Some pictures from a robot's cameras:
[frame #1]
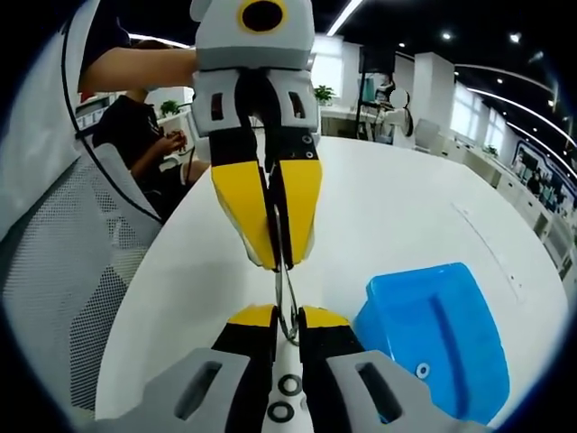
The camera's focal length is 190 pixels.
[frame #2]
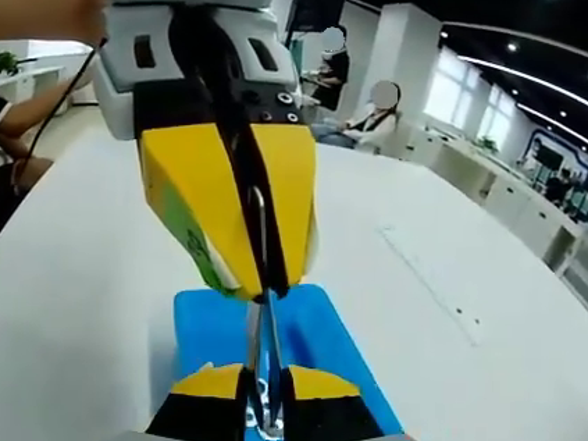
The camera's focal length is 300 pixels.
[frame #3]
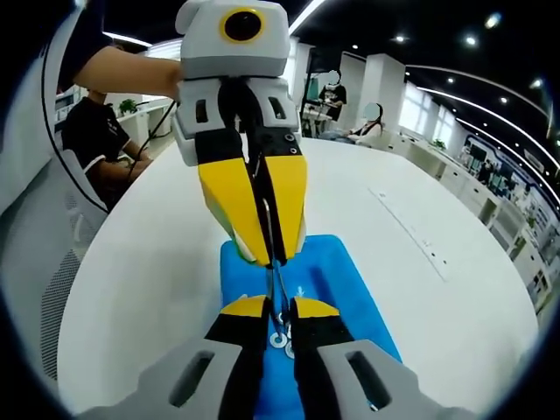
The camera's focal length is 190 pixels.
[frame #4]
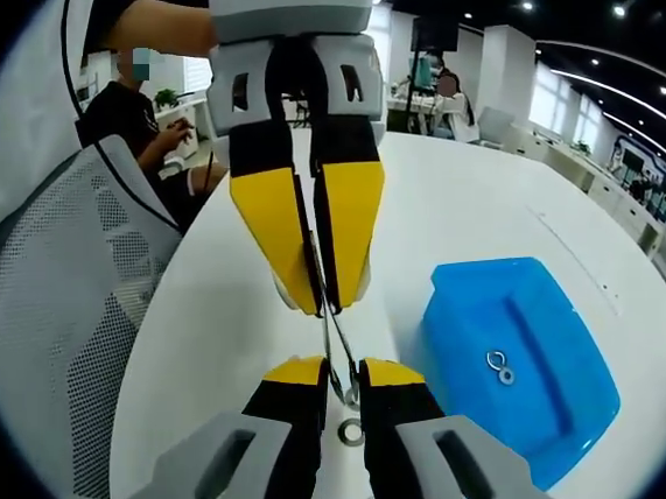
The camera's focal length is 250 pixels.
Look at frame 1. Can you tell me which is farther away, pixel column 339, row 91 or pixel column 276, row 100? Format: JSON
{"estimate": "pixel column 339, row 91"}
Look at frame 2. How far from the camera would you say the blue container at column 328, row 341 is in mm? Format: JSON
{"estimate_mm": 217}
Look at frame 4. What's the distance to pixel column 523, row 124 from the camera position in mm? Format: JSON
{"estimate_mm": 2964}
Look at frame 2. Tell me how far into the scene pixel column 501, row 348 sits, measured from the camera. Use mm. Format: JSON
{"estimate_mm": 299}
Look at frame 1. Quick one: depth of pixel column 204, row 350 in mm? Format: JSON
{"estimate_mm": 50}
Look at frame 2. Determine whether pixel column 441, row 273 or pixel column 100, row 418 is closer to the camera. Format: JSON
{"estimate": "pixel column 100, row 418"}
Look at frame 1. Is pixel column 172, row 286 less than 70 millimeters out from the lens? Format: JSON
{"estimate": false}
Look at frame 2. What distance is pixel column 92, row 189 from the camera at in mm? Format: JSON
{"estimate_mm": 370}
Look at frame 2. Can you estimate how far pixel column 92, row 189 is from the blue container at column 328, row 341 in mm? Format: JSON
{"estimate_mm": 394}
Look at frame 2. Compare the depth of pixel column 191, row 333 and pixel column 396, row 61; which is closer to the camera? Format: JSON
{"estimate": "pixel column 191, row 333"}
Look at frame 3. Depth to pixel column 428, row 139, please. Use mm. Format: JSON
{"estimate_mm": 3999}
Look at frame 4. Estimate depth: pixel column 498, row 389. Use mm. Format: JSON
{"estimate_mm": 130}
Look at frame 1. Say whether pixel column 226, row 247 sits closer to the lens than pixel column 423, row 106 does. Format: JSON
{"estimate": true}
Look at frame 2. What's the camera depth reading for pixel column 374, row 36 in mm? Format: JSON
{"estimate_mm": 4063}
